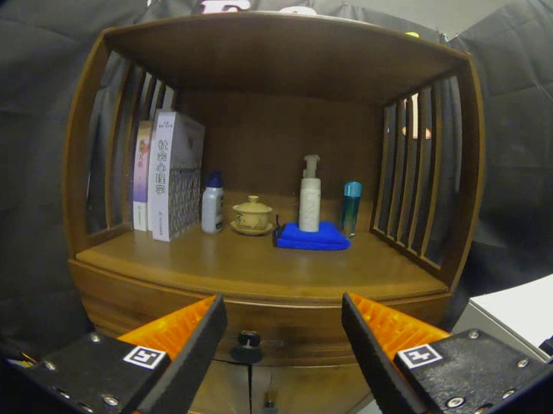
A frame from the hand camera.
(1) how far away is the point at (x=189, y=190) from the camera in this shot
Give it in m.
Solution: 0.475 meters
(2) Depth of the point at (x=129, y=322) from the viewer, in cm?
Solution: 26.9 centimeters
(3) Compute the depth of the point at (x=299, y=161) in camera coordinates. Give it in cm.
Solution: 57.2 centimeters
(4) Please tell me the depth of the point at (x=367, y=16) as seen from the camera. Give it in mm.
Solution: 965 millimeters
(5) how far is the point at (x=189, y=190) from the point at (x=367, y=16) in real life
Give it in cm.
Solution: 151.9 centimeters
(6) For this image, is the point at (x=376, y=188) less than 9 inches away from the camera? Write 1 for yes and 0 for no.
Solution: 0
